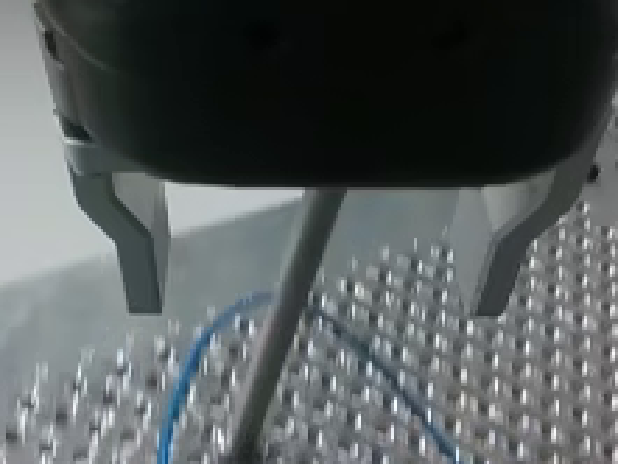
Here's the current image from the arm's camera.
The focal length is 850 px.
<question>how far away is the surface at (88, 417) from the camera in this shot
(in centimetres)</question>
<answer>Its depth is about 33.6 cm.</answer>
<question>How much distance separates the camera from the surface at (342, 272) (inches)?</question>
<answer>Its depth is about 16.5 in.</answer>
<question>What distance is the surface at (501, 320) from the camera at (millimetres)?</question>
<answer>Estimated at 423 mm.</answer>
